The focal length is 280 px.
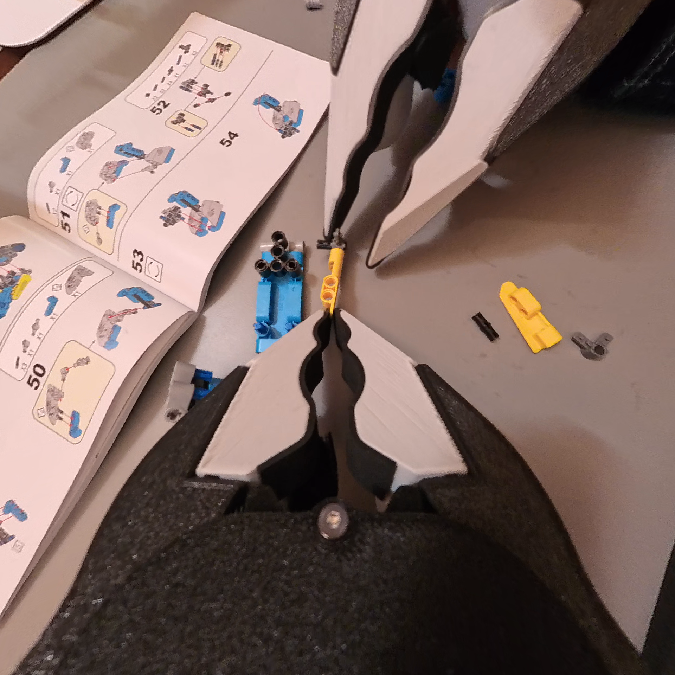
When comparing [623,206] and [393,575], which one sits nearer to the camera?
[393,575]

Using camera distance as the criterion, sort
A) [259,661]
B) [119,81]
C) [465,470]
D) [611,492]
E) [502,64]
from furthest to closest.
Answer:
[119,81] > [611,492] > [502,64] > [465,470] > [259,661]

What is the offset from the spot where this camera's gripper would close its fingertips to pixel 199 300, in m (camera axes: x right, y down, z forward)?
(-0.076, -0.006, 0.002)

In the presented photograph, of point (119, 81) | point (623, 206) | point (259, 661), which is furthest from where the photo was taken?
point (119, 81)

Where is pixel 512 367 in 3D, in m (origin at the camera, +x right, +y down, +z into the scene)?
(0.091, 0.015, 0.147)

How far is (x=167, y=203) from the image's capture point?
0.16m

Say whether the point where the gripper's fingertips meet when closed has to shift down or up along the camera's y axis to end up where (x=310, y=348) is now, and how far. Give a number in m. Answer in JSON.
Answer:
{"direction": "down", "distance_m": 0.018}

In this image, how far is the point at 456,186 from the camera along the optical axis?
112mm

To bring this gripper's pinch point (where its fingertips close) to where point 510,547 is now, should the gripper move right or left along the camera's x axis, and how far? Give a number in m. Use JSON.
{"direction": "right", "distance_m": 0.031}

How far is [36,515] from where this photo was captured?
0.441 ft

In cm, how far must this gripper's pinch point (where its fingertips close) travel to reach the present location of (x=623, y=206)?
17.2

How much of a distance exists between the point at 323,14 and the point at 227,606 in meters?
0.30

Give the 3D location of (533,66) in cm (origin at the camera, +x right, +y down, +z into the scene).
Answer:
(6.1, -8.4, 8.8)

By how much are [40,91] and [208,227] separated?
0.580 ft

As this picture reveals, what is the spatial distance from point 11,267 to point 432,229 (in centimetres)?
22.7

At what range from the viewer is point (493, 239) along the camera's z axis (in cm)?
16.0

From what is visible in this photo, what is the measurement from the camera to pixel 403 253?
0.16 metres

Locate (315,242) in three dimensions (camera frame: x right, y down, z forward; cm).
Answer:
(-1.3, -5.6, 16.5)

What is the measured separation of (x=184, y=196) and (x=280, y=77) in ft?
0.35

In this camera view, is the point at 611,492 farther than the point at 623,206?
No

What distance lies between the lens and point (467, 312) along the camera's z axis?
0.15 meters

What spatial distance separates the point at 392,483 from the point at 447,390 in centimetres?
3.2

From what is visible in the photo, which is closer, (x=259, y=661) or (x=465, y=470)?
(x=259, y=661)

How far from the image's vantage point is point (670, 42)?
141mm

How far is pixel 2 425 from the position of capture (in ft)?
0.46

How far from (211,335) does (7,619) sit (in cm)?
16.2

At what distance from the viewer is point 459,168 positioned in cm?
10.7
